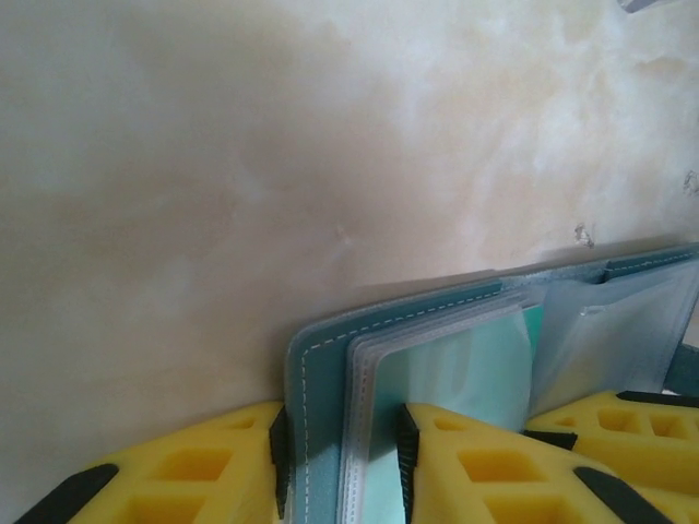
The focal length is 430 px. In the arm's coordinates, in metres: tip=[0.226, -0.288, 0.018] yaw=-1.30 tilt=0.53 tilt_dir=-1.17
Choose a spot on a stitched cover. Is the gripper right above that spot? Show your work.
Stitched cover: at (324, 366)
Spot straight below the gripper: (345, 422)
Gap right in the picture ≈ -0.006 m
Gap up in the picture ≈ 0.017 m
Picture right, in the arm's axes = (cos(yaw), sin(yaw)) = (cos(-1.30), sin(-1.30)) = (0.267, -0.964)
Picture up, in the arm's axes = (-sin(yaw), cos(yaw)) = (0.964, 0.267)
Move = gap right · picture right + gap up · picture up = -0.006 · (0.267, -0.964) + 0.017 · (0.964, 0.267) = (0.015, 0.010) m
Target = tip + move = (0.226, -0.288) + (0.015, 0.010) = (0.241, -0.278) m
Length of the move = √(0.015² + 0.010²) = 0.018 m
Lined up (within 0.02 m)? 0.018 < 0.02, so yes
